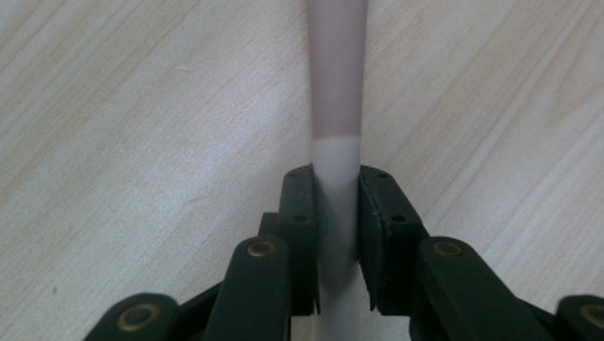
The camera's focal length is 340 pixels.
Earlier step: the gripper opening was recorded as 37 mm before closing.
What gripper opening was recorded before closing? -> 37 mm
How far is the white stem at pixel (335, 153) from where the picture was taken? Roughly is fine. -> approximately 0.09 meters
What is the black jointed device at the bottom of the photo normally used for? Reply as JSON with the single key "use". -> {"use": "gripping and holding objects"}
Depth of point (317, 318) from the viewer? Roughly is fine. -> approximately 0.09 meters
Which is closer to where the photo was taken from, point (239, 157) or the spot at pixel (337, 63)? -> the spot at pixel (337, 63)
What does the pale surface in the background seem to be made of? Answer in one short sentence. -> It seems to be made of wood or a wood-grain laminate.
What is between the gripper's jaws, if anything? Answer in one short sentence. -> A long, thin stick-like object with a white lower part and a dull pinkish-brown upper part is between the jaws.
